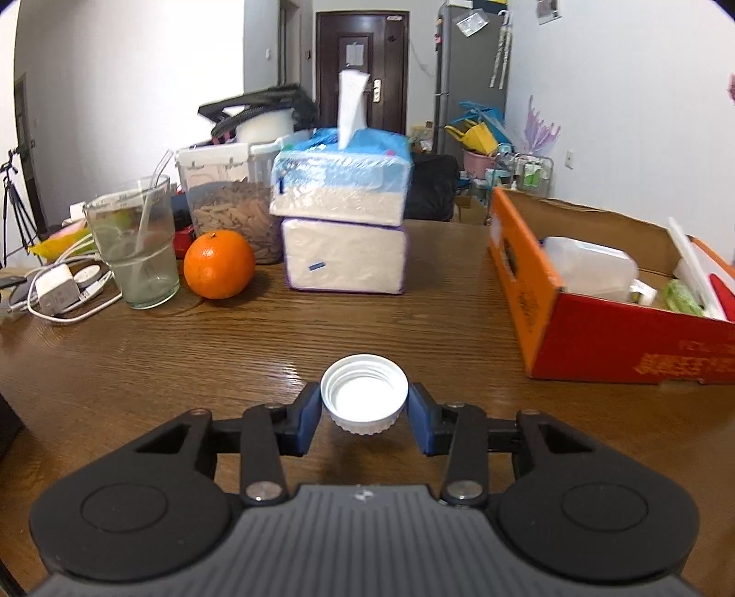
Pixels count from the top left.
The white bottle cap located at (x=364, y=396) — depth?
about 14.9 cm

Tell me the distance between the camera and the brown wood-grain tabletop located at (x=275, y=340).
about 24.1 cm

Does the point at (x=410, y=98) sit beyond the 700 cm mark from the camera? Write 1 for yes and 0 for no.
0

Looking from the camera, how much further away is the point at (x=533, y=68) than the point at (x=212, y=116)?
about 137.9 cm

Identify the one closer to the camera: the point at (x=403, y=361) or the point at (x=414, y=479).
the point at (x=414, y=479)

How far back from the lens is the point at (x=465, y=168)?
about 248.9 cm

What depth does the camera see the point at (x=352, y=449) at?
about 17.0 cm

